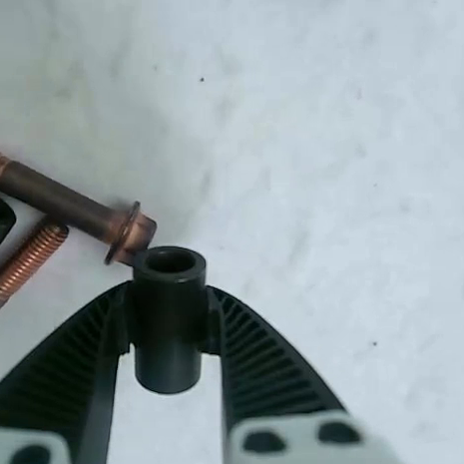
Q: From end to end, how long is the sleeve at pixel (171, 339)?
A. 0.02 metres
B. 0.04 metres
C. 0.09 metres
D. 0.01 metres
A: B
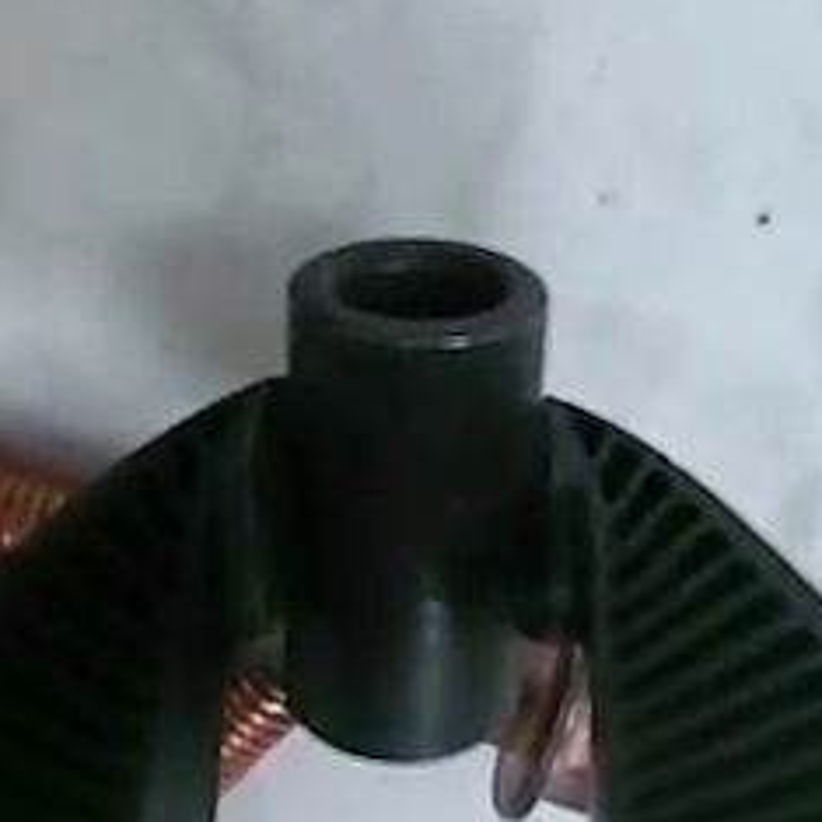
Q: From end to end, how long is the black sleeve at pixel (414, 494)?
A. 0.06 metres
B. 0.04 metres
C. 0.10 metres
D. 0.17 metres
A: B
